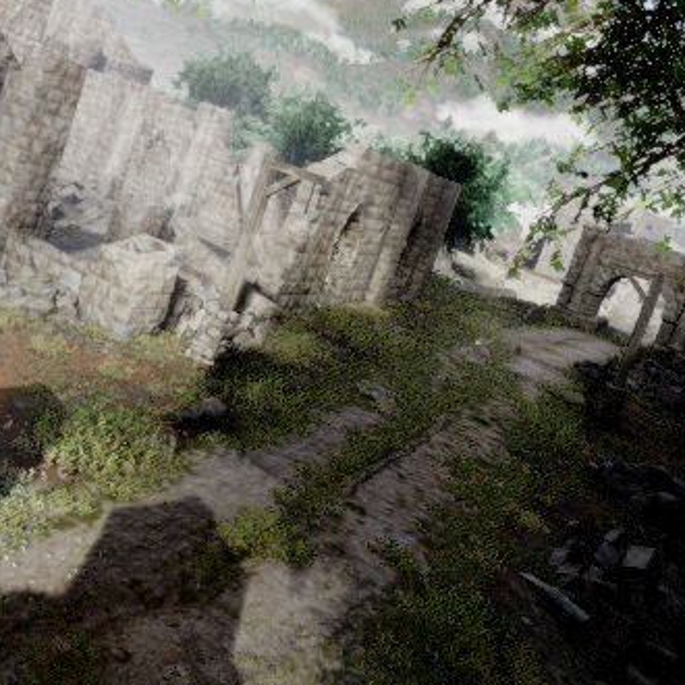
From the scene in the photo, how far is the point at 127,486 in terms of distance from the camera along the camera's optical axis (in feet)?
29.7

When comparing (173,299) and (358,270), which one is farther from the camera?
(358,270)

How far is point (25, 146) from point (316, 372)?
911cm

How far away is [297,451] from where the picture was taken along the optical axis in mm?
12068

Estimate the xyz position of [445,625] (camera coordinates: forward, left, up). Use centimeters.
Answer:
(882, -113, -323)

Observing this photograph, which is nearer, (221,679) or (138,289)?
(221,679)

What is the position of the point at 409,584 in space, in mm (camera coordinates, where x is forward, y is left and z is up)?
(9663, -806, -3061)

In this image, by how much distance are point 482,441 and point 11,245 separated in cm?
1217

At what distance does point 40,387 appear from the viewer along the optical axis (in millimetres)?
10729

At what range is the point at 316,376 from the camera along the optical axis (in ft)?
54.5

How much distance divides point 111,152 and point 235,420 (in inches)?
947

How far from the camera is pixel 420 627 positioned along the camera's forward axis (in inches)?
348

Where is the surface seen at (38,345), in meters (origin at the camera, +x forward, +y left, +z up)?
(11.98, 5.67, -0.05)

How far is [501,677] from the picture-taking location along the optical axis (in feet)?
29.0

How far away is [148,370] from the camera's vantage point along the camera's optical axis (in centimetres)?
1326

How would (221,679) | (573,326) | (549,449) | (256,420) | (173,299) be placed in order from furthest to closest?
(573,326), (549,449), (173,299), (256,420), (221,679)

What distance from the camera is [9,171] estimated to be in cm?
1512

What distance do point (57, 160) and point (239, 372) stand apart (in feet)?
24.3

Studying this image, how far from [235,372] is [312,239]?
8293 mm

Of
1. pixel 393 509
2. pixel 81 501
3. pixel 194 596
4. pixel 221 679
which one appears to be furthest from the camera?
pixel 393 509

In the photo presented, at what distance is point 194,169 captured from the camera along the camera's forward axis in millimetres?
29719

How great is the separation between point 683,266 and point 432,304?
17.5 meters

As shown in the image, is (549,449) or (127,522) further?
(549,449)
